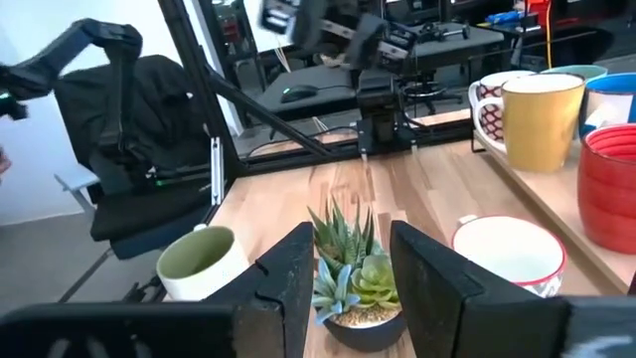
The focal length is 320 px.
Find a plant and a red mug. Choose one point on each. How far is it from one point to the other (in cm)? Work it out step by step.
Plant: pixel (332, 298), depth ≈ 28.8 cm
Red mug: pixel (603, 209), depth ≈ 29.3 cm
Gap across the image ≈ 26.1 cm
Depth gap = 29.3 − 28.8 = 0.5 cm
Total distance = √(gap across the image² + depth gap²) = √(26.1² + 0.5²) = 26.1 cm
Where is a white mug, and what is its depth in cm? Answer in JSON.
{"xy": [509, 245], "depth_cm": 30.0}
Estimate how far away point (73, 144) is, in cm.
131.7
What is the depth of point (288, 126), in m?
0.718
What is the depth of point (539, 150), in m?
0.437
